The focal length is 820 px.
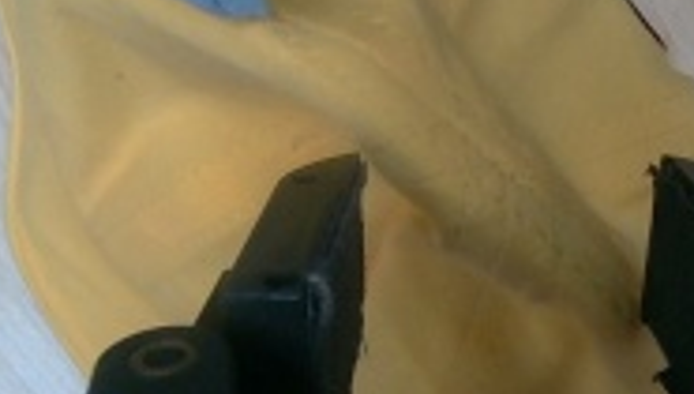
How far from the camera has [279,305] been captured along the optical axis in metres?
0.07

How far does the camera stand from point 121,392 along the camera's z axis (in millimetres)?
66

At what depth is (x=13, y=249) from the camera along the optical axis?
0.21 m

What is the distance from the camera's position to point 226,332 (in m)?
0.07

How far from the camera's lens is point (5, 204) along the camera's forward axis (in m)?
0.21
